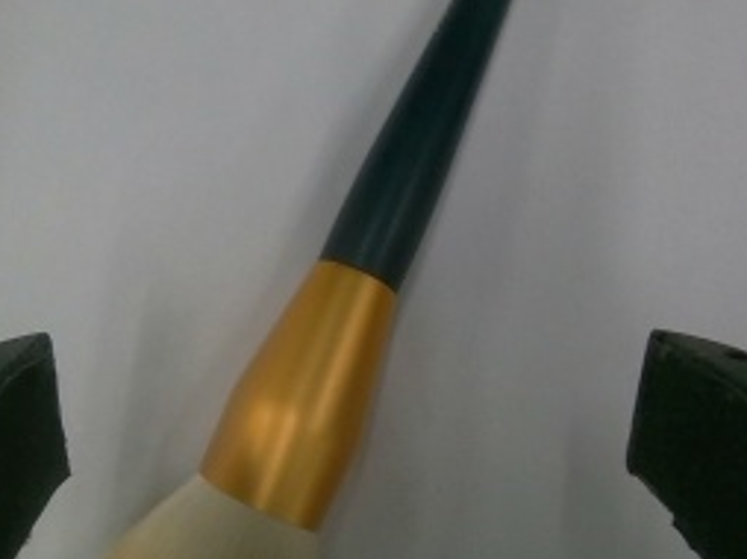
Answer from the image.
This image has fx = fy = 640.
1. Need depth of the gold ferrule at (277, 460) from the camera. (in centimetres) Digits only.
10.7
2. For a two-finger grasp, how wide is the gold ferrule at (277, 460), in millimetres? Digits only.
23
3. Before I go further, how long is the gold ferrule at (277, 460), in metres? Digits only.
0.045
